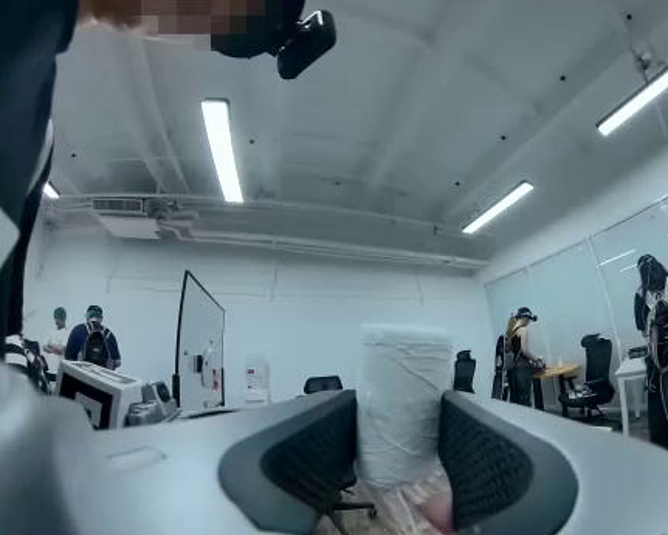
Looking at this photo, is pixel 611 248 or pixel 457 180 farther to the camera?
pixel 457 180

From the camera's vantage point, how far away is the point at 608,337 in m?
1.426

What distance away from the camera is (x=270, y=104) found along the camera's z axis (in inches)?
89.39

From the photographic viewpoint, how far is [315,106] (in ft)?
7.510

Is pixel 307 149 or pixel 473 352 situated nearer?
pixel 307 149

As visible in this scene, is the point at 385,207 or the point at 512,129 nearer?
the point at 512,129

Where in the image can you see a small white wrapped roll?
[400,403]

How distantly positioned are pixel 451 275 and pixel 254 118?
3889mm

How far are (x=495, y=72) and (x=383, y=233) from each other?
9.618 feet

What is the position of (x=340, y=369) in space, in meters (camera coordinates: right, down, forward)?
(0.041, 1.395, 3.067)

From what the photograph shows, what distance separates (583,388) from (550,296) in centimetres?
139.5

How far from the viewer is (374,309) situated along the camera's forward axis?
3485 millimetres

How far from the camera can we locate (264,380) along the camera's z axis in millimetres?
2822

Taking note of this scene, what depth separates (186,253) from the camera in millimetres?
3404

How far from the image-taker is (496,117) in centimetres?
197.6

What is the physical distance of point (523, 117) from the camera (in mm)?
1847

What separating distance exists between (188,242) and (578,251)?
552.8 centimetres

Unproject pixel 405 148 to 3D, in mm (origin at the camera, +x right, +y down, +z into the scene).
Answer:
(835, -1531, 2678)
